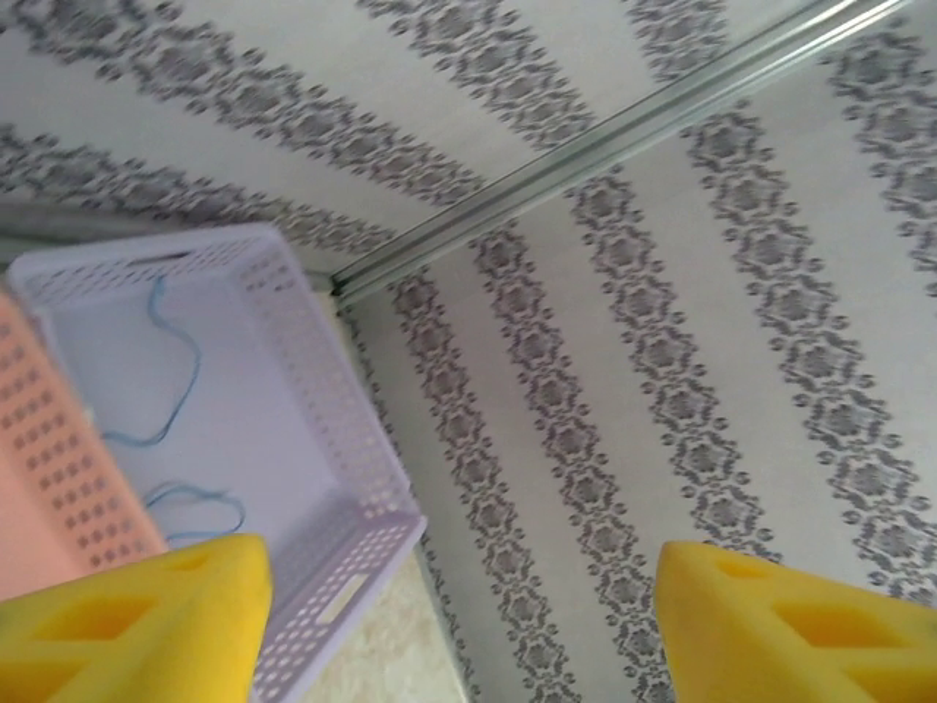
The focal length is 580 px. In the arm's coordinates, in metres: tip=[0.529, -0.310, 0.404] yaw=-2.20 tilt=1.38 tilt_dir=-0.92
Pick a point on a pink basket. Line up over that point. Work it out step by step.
Pink basket: pixel (73, 520)
Spot straight below the gripper: left of the image
Error right in the image ≈ 0.067 m
Error up in the image ≈ 0.136 m
Image right, in the arm's axes = (cos(yaw), sin(yaw)) = (cos(-2.20), sin(-2.20)) = (-0.589, -0.808)
Image up, in the arm's axes = (-sin(yaw), cos(yaw)) = (0.808, -0.589)
Move = error right · image right + error up · image up = 0.067 · (-0.589, -0.808) + 0.136 · (0.808, -0.589) = (0.070, -0.134) m
Target = tip + move = (0.529, -0.310) + (0.070, -0.134) = (0.599, -0.444) m
Distance to move = √(0.070² + (-0.134)²) = 0.151 m
Lined up before moving (within 0.02 m)? 0.151 ≥ 0.02, so no
